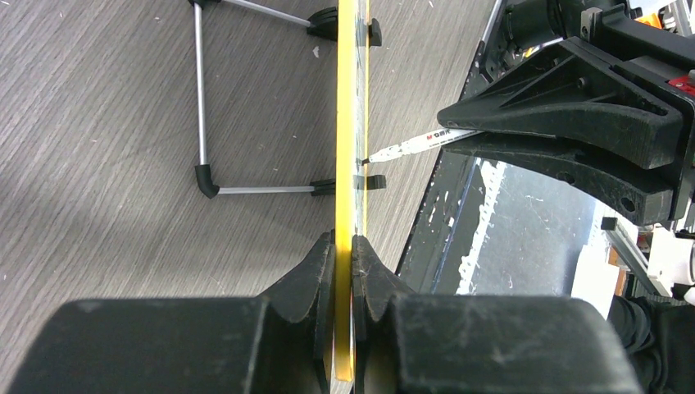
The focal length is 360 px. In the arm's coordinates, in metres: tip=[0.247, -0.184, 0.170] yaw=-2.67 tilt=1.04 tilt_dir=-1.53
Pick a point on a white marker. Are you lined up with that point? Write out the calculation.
White marker: pixel (440, 137)
Spot straight below the gripper: (228, 226)
Gap right in the picture ≈ 0.094 m
Gap up in the picture ≈ 0.059 m
Picture right, in the arm's axes = (cos(yaw), sin(yaw)) = (cos(-2.67), sin(-2.67)) = (-0.891, -0.454)
Picture up, in the arm's axes = (-sin(yaw), cos(yaw)) = (0.454, -0.891)
Move = gap right × picture right + gap up × picture up = 0.094 × (-0.891, -0.454) + 0.059 × (0.454, -0.891) = (-0.057, -0.095) m
Target = tip + move = (0.247, -0.184) + (-0.057, -0.095) = (0.190, -0.279) m
Distance to move = √((-0.057)² + (-0.095)²) = 0.111 m
Lined up (within 0.02 m)? 0.111 ≥ 0.02, so no
